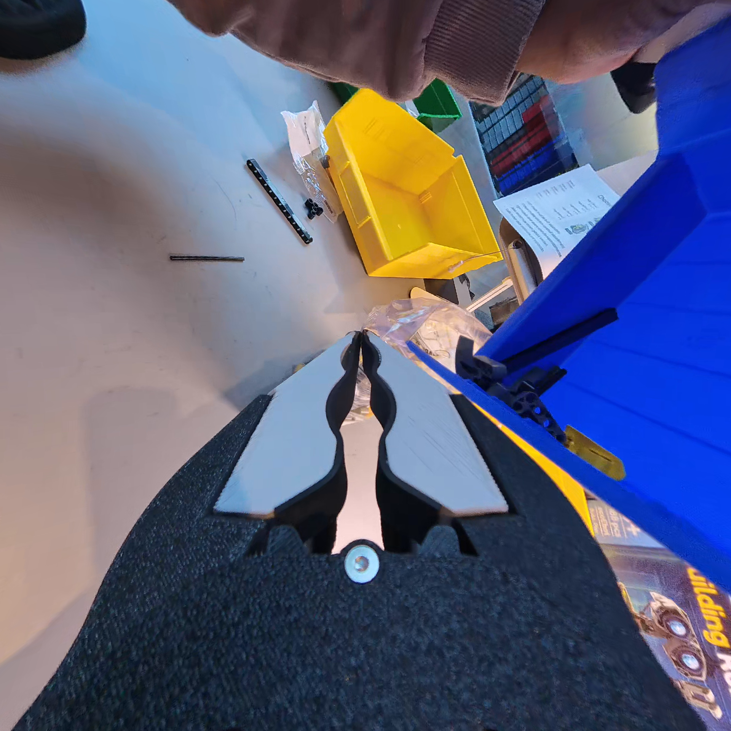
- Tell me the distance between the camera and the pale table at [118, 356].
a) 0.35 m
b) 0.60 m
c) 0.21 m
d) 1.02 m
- c) 0.21 m
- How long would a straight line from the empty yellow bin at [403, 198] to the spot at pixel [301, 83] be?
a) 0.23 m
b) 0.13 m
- a) 0.23 m
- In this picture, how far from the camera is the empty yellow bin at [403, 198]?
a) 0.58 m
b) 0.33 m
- a) 0.58 m
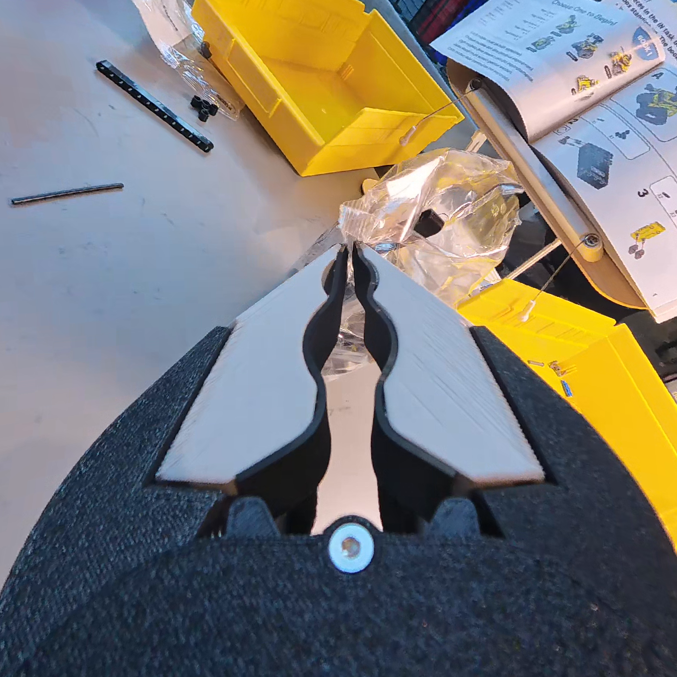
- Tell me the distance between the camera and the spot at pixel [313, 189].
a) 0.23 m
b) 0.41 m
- b) 0.41 m
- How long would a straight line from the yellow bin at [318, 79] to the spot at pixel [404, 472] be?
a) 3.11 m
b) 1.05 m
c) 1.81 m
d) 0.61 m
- d) 0.61 m
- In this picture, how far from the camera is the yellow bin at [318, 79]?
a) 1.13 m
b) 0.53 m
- b) 0.53 m
